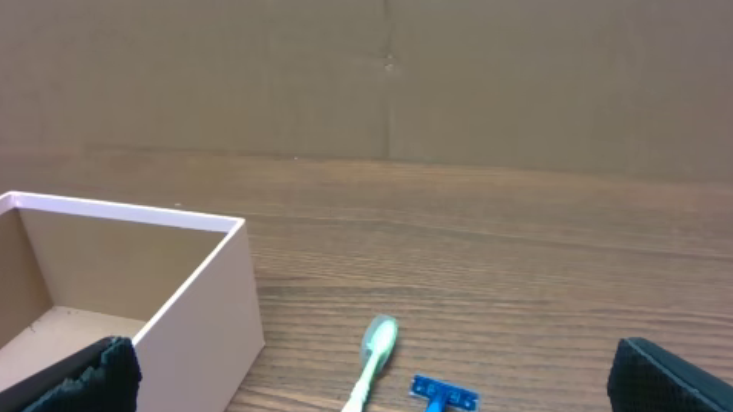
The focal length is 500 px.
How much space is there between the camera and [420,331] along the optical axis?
14.50 inches

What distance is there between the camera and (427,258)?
1.475 ft

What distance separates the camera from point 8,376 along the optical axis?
0.340 m

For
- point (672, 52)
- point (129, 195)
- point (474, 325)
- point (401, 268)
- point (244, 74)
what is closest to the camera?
point (474, 325)

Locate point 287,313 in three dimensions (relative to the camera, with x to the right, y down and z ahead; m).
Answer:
(-0.061, 0.083, 0.388)

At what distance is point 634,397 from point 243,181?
1.806ft

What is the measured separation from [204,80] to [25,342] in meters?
0.379

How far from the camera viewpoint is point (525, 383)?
324 mm

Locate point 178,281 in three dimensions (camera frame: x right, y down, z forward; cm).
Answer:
(-13.6, 5.4, 36.1)

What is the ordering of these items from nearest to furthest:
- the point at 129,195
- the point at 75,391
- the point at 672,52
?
the point at 75,391 < the point at 672,52 < the point at 129,195

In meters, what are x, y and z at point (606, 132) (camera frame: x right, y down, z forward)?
(0.279, -0.086, 0.574)

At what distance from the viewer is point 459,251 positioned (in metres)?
0.458

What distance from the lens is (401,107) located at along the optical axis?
1.986 feet

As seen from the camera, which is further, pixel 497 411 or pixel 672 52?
pixel 672 52

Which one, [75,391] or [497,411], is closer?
[75,391]

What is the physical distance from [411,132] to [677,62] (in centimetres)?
29.9

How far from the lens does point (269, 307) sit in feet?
1.300

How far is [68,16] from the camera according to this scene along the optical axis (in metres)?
0.627

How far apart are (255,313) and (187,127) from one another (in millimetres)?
413

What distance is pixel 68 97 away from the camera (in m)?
0.686

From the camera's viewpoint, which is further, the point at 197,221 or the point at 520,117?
the point at 520,117

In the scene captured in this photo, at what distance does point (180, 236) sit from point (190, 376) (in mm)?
98

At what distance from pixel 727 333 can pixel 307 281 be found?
31.7 cm
